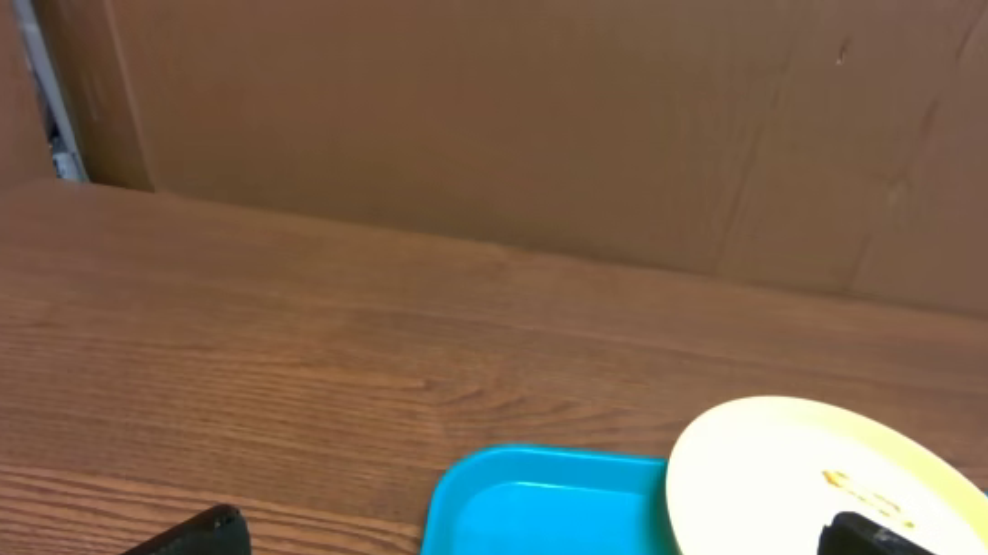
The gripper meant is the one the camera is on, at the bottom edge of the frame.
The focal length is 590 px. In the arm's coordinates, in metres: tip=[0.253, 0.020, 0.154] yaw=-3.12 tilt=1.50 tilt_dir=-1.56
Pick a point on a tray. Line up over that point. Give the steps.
Tray: pixel (517, 530)
Spot straight below the gripper: below the image
Gap right in the image ~ 0.015 m
Gap up in the image ~ 0.142 m
Image right, in the arm's axes = (cos(yaw), sin(yaw)) = (cos(-3.12), sin(-3.12)) = (-1.000, -0.022)
Image up, in the arm's axes = (-sin(yaw), cos(yaw)) = (0.022, -1.000)
Move = gap right * image right + gap up * image up = 0.015 * (-1.000, -0.022) + 0.142 * (0.022, -1.000) = (-0.012, -0.142) m
Goal = tip + move = (0.253, 0.020) + (-0.012, -0.142) = (0.241, -0.122) m
Length of the move = sqrt((-0.012)**2 + (-0.142)**2) = 0.143 m
Lined up before moving (within 0.02 m)? 0.143 >= 0.02, so no
